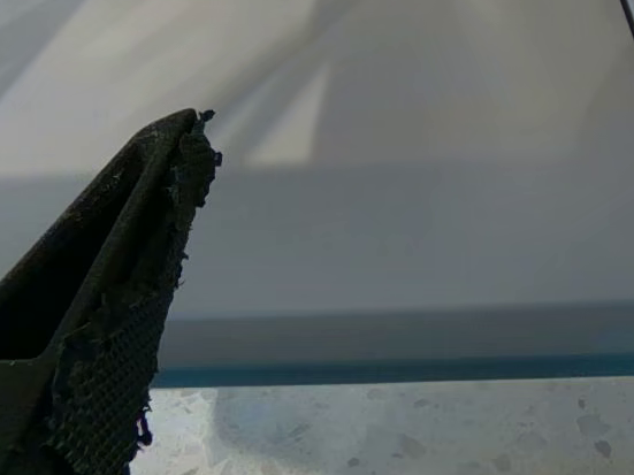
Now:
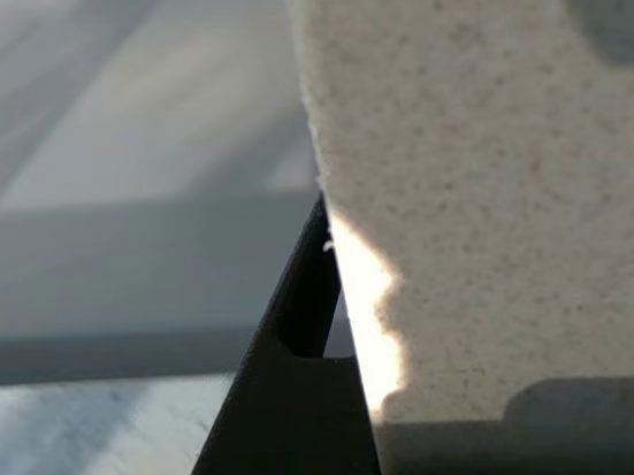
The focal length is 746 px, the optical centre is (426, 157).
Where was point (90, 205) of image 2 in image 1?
[41, 176]
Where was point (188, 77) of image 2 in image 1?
[158, 32]
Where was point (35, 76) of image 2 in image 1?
out of view
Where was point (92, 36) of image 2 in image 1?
out of view
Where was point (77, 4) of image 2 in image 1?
out of view
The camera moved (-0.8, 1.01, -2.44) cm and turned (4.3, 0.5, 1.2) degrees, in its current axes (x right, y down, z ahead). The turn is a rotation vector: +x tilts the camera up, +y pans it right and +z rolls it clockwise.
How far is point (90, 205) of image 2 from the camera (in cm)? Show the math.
Match in image 1: (41, 176)
Lens distortion: small
With the camera's turn undone = (41, 176) rotated by (-4.3, -0.5, -1.2) degrees = (32, 241)
Disparity in x = 32 − 90 = -58 px
Pixels from centre = 32 − 426 = -394 px
Depth = (focal length × move right − pixels from centre × move ahead) / disparity = (746 × (-0.8) − (-394) × (-2.44)) / (-58) = (-596.8 − 961.36) / (-58) = -1558.16 / (-58) = 26.9 cm
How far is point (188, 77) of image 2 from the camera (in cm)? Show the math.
Match in image 1: (158, 32)
Lens distortion: small
With the camera's turn undone = (158, 32) rotated by (-4.3, -0.5, -1.2) degrees = (151, 94)
Disparity in x = 151 − 188 = -37 px
Pixels from centre = 151 − 426 = -275 px
Depth = (focal length × move right − pixels from centre × move ahead) / disparity = (746 × (-0.8) − (-275) × (-2.44)) / (-37) = (-596.8 − 671) / (-37) = -1267.8 / (-37) = 34.3 cm
